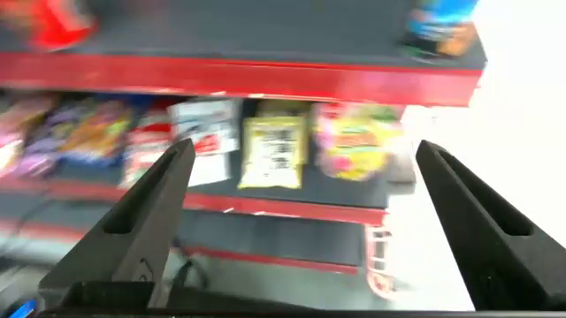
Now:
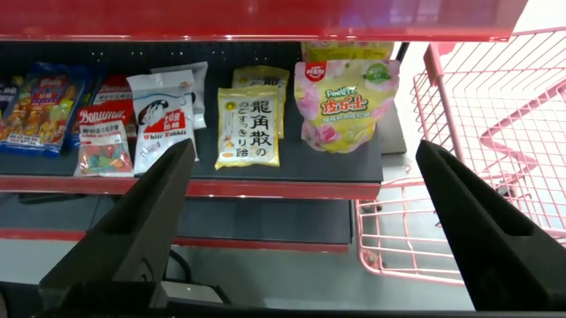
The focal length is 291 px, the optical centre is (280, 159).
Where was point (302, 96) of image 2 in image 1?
[320, 130]
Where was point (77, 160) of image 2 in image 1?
[123, 172]
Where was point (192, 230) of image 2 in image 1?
[213, 243]
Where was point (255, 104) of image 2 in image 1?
[277, 133]
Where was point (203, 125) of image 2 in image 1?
[236, 149]
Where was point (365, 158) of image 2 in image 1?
[375, 188]
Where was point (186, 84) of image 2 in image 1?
[222, 112]
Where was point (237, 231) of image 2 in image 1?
[254, 247]
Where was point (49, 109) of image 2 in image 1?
[103, 129]
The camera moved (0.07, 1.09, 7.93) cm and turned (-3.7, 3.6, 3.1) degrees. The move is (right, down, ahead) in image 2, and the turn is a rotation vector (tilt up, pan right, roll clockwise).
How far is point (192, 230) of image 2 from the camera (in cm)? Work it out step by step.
Same point in image 1: (213, 243)
Lens distortion: small
With the camera's turn undone = (213, 243) rotated by (3.7, -3.6, -3.1) degrees = (199, 228)
Disparity in x = 199 - 192 = 7 px, too small to triangulate
Estimated depth ≈ 95.3 cm
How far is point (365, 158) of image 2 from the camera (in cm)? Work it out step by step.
Same point in image 1: (375, 188)
Lens distortion: small
With the camera's turn undone = (375, 188) rotated by (3.7, -3.6, -3.1) degrees = (356, 164)
Disparity in x = 356 - 365 = -9 px, too small to triangulate
Estimated depth ≈ 60.9 cm
